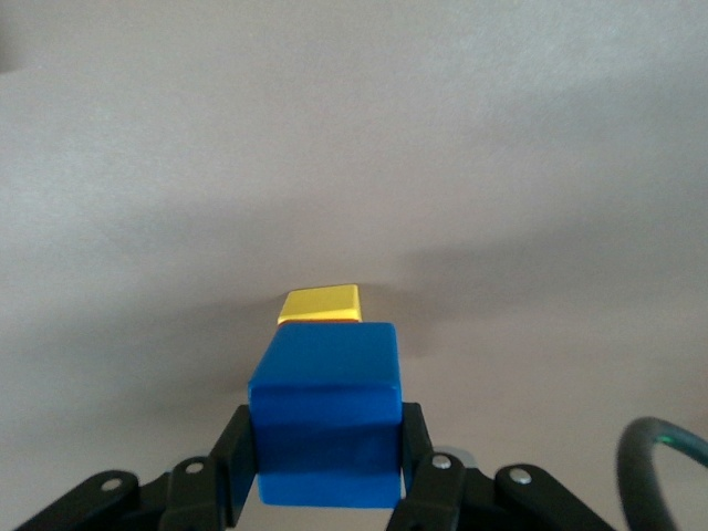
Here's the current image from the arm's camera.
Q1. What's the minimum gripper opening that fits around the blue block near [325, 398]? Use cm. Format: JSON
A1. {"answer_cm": 4.9}

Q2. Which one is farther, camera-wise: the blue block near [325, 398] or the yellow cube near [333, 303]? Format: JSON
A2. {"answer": "yellow cube"}

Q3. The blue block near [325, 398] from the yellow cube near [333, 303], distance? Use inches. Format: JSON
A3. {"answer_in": 5.8}

